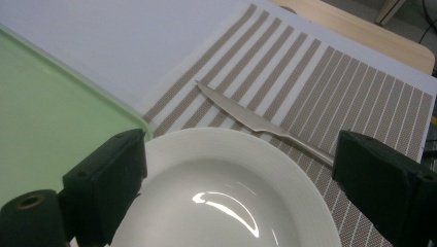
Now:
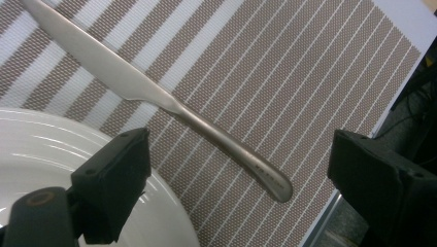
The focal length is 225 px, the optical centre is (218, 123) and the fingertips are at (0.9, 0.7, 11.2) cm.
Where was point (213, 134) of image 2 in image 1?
[308, 150]
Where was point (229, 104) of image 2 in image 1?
[314, 131]
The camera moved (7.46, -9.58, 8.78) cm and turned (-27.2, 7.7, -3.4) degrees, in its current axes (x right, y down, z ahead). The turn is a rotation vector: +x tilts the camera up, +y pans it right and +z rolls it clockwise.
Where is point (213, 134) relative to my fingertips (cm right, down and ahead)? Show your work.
Match in image 1: (308, 150)
Lens distortion: small
Without the rotation = (308, 150) rotated by (27.2, -7.7, 3.4) degrees = (279, 45)
Shift in y = 45 − 134 = -89 px
Pixels from centre = 45 − 123 = -78 px
Depth = (focal length × move down − pixels from centre × move ahead) / shift = (225 × (-9.58) − (-78) × 8.78) / (-89) = (-2155.5 − (-684.84)) / (-89) = -1470.66 / (-89) = 16.5 cm
Right of the camera = (x − centre x) × depth / focal length = (213 − 218) × 16.5 / 225 = -0.4 cm
Down from the camera = (y − centre y) × depth / focal length = (134 − 123) × 16.5 / 225 = 0.8 cm
From the fingertips = (right, down, depth) − fingertips = (-0.4, 0.8, 16.5) − (0.9, 0.7, 11.2) = (-1.3, 0.1, 5.3) cm
Between the fingers? no
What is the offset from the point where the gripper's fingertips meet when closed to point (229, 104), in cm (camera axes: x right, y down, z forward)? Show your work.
Match in image 1: (314, 131)
Lens distortion: small
Without the rotation = (314, 131) rotated by (27.2, -7.7, 3.4) degrees = (289, 25)
Shift in y = 25 − 104 = -79 px
Pixels from centre = 25 − 123 = -98 px
Depth = (focal length × move down − pixels from centre × move ahead) / shift = (225 × (-9.58) − (-98) × 8.78) / (-79) = (-2155.5 − (-860.44)) / (-79) = -1295.06 / (-79) = 16.4 cm
Right of the camera = (x − centre x) × depth / focal length = (229 − 218) × 16.4 / 225 = 0.8 cm
Down from the camera = (y − centre y) × depth / focal length = (104 − 123) × 16.4 / 225 = -1.4 cm
From the fingertips = (right, down, depth) − fingertips = (0.8, -1.4, 16.4) − (0.9, 0.7, 11.2) = (-0.1, -2.1, 5.2) cm
Between the fingers? no
